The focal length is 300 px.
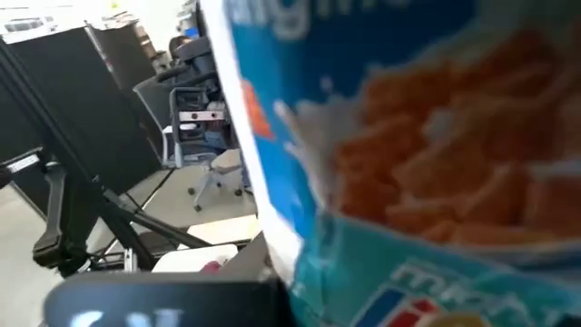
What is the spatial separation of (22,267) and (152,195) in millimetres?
1212

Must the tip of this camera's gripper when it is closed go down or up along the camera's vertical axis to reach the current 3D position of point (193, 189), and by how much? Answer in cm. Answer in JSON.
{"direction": "down", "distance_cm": 24.8}

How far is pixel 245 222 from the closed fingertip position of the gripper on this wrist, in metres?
0.726

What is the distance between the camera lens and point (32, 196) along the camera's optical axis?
245.1 centimetres

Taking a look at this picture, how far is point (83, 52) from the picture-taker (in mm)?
3071

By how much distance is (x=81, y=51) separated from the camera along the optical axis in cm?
306.3

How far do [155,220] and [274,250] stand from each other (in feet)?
2.171

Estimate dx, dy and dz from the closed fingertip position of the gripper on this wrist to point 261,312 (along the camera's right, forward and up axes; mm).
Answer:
(-14, -73, 0)

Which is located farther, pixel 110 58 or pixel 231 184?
pixel 110 58

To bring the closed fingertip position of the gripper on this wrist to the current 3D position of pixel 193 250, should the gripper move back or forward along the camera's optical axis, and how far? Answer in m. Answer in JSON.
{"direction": "forward", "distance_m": 0.539}

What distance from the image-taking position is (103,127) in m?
3.224

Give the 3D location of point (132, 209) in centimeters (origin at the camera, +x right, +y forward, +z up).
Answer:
(-34.4, 64.3, -10.4)

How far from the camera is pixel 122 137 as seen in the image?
11.104 feet

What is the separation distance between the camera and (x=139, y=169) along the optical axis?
3565 millimetres

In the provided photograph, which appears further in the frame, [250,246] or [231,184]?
[231,184]

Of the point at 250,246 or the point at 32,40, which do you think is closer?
the point at 250,246

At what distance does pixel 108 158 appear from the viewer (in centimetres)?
328.1

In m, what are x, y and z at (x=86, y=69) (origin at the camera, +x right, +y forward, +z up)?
(-2.150, 3.091, 0.979)

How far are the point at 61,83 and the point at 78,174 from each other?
305.2 cm

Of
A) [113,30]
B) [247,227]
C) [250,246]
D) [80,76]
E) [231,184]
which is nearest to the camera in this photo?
[250,246]

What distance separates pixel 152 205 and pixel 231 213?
3.800 ft

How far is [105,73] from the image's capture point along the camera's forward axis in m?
3.249

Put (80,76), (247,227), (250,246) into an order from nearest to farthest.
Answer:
(250,246) < (247,227) < (80,76)

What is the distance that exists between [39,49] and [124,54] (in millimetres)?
867

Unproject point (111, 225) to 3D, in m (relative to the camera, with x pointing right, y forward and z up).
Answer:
(-0.394, 0.646, -0.141)

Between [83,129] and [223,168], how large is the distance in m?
1.621

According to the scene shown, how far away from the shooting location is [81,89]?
9.982 feet
